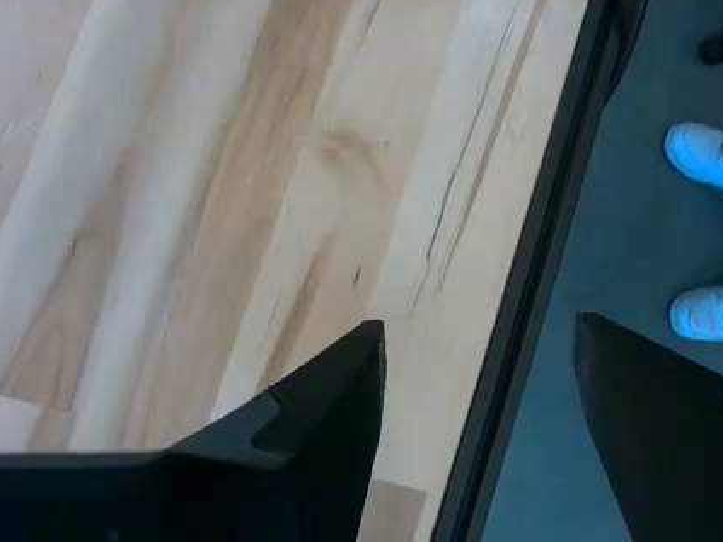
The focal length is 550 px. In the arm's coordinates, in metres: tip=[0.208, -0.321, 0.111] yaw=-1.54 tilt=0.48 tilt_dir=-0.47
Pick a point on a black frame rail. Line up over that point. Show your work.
Black frame rail: pixel (549, 270)
Going straight down, the gripper lands at: (393, 307)
Error right in the picture ≈ 0.069 m
Error up in the picture ≈ 0.015 m
Picture right, in the arm's axes = (cos(yaw), sin(yaw)) = (cos(-1.54), sin(-1.54)) = (0.031, -1.000)
Picture up, in the arm's axes = (-sin(yaw), cos(yaw)) = (1.000, 0.031)
Move = error right × picture right + error up × picture up = 0.069 × (0.031, -1.000) + 0.015 × (1.000, 0.031) = (0.017, -0.069) m
Goal = tip + move = (0.208, -0.321) + (0.017, -0.069) = (0.225, -0.390) m
Distance to move = √(0.017² + (-0.069)²) = 0.071 m
Lined up already (within 0.02 m)? 0.071 ≥ 0.02, so no
